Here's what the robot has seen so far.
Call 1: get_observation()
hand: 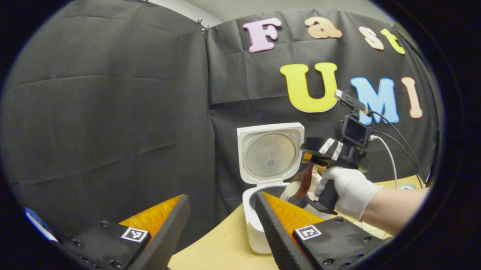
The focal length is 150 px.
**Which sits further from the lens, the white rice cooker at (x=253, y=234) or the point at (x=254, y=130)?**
The point at (x=254, y=130) is further.

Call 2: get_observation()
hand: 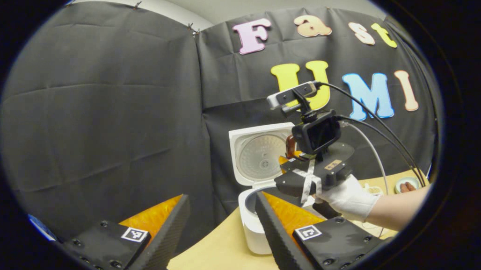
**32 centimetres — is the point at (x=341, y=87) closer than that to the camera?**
nope

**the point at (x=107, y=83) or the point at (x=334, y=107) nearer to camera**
The point at (x=107, y=83) is in front.

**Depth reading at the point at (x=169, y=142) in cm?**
It's roughly 73.2 centimetres from the lens.

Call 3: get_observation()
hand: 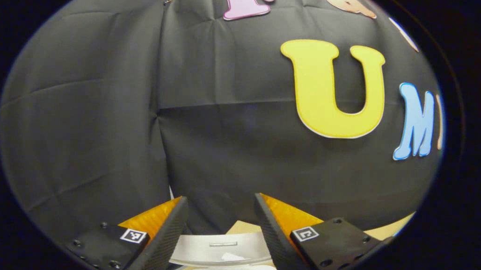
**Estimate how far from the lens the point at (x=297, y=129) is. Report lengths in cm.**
It's about 41.4 centimetres away.

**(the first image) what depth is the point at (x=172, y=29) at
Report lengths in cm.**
I'd estimate 67.0 centimetres.

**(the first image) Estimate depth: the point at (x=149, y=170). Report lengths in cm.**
Close to 59.9 centimetres.

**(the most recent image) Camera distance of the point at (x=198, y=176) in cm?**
Roughly 58.1 centimetres from the viewpoint.

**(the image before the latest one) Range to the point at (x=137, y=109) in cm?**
Roughly 57.7 centimetres.

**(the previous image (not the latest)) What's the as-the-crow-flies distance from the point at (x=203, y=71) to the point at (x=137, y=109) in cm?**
It's about 59.2 centimetres.

